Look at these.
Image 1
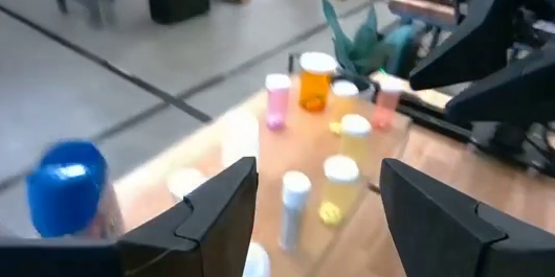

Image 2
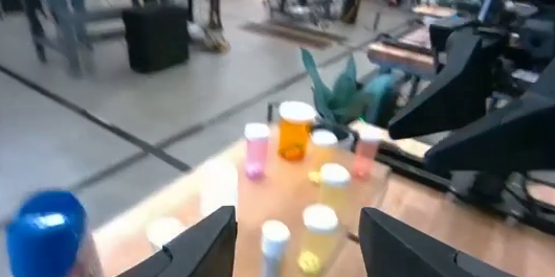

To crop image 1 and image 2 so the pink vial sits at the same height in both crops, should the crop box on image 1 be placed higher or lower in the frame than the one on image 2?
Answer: higher
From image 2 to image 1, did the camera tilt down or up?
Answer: down
